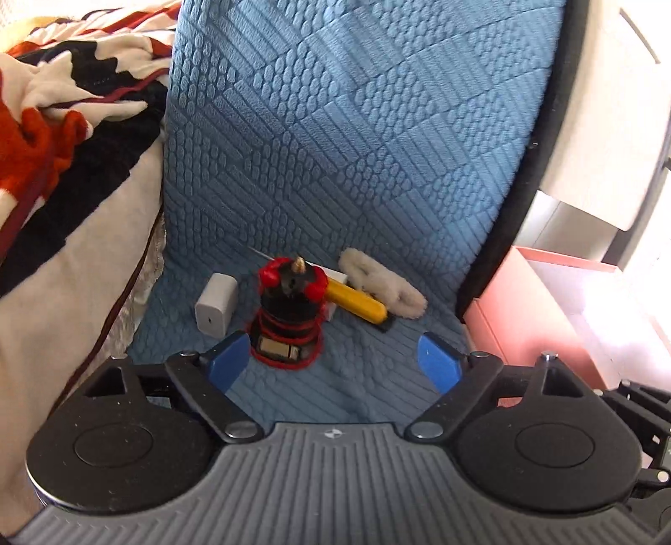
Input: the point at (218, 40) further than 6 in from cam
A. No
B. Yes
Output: B.
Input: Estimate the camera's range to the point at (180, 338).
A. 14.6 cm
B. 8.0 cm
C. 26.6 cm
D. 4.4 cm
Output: C.
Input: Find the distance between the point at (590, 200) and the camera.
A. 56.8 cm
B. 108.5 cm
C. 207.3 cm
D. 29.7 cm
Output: D.
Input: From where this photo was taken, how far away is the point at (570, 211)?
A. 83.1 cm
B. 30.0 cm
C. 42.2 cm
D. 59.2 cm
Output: D.
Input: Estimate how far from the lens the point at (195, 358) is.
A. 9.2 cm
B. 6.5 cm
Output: A.
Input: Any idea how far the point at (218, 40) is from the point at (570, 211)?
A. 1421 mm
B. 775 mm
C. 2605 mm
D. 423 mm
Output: B.
